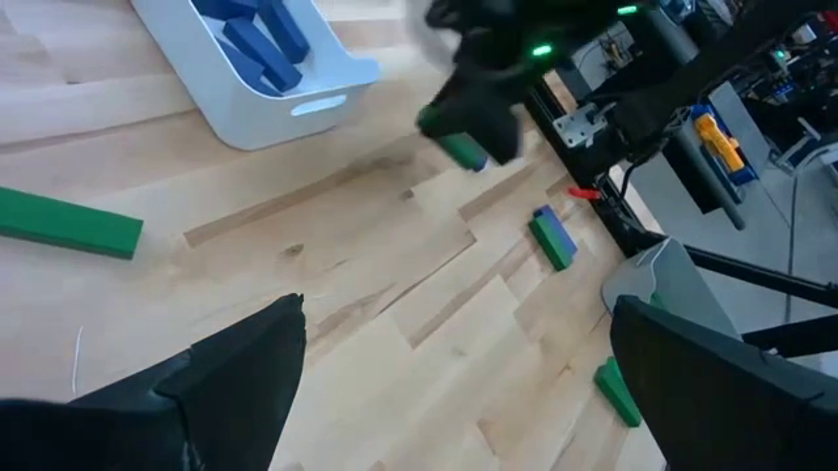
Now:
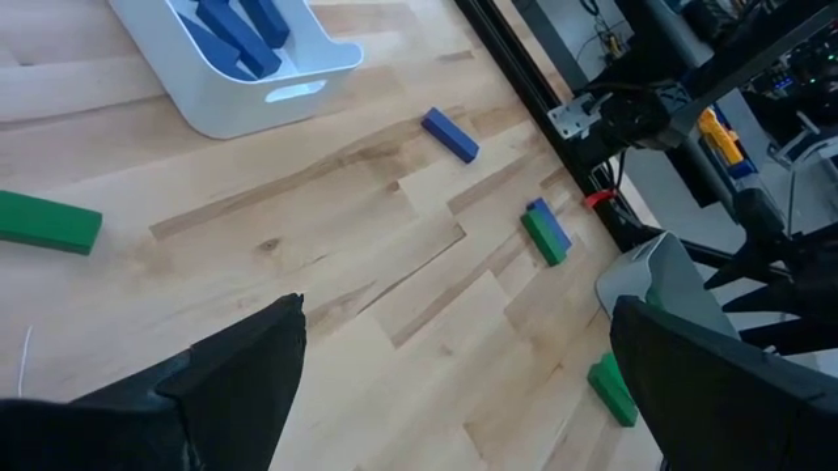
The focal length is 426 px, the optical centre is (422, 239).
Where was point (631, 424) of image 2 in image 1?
[637, 424]
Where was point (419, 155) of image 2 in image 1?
[432, 164]
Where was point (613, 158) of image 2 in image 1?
[617, 167]
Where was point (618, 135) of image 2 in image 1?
[620, 143]
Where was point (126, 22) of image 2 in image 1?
[160, 42]
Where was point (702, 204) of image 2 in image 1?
[704, 211]
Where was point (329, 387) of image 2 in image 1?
[351, 386]
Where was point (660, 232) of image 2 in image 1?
[663, 238]
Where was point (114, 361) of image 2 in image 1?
[155, 359]
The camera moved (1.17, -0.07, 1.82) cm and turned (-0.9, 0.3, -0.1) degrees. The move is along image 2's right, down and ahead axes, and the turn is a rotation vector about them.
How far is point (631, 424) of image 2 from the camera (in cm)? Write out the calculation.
Match in image 1: (637, 424)
Lens distortion: small
Without the rotation = (637, 424) rotated by (0.9, -0.3, 0.1) degrees = (632, 416)
Disparity in y = 416 − 424 = -8 px, too small to triangulate
Depth ≈ 48.4 cm
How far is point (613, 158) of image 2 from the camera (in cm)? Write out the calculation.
Match in image 1: (617, 167)
Lens distortion: small
Without the rotation = (617, 167) rotated by (0.9, -0.3, 0.1) degrees = (615, 161)
Disparity in y = 161 − 158 = 3 px, too small to triangulate
Depth ≈ 70.1 cm
